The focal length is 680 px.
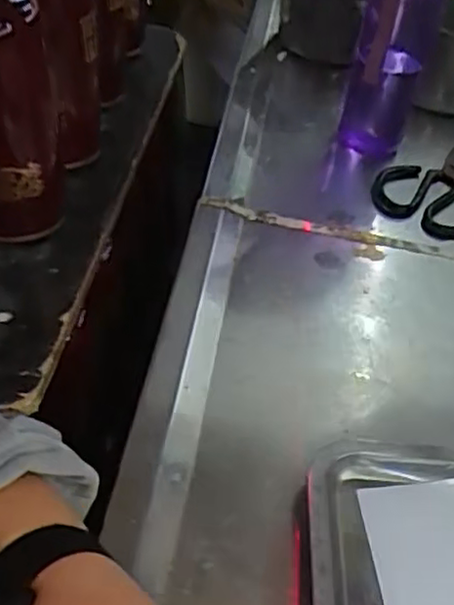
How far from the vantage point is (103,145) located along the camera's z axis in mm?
640

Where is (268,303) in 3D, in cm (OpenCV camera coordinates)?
(3.4, 0.2, 55.0)

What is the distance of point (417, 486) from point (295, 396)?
0.107m

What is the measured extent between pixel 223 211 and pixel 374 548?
0.332 metres

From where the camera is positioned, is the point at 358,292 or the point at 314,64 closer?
the point at 358,292

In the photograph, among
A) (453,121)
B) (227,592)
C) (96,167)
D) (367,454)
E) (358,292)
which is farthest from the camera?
(453,121)

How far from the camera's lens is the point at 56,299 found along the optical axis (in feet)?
1.616

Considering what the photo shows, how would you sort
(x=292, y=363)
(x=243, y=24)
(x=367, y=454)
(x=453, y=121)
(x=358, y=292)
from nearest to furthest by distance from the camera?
(x=367, y=454) → (x=292, y=363) → (x=358, y=292) → (x=453, y=121) → (x=243, y=24)

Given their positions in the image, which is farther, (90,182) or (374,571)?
(90,182)

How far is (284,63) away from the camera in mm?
856

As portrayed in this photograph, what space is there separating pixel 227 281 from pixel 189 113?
5.271 feet

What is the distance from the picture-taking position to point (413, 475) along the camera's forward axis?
0.421 meters

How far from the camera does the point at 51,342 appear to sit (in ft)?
1.505

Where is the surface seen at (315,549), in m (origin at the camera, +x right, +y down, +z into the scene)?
(0.050, 0.141, 0.369)

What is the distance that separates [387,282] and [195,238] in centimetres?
16.8

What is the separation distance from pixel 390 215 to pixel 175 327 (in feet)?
0.865

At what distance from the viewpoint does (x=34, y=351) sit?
0.448 m

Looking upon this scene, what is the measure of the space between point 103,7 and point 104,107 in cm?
8.5

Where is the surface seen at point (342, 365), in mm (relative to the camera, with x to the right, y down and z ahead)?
(86, 47, 500)

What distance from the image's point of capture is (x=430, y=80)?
0.770 metres

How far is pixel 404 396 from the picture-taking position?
0.489 meters

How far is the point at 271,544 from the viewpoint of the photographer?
378 millimetres

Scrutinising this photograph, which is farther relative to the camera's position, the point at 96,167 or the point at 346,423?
the point at 96,167
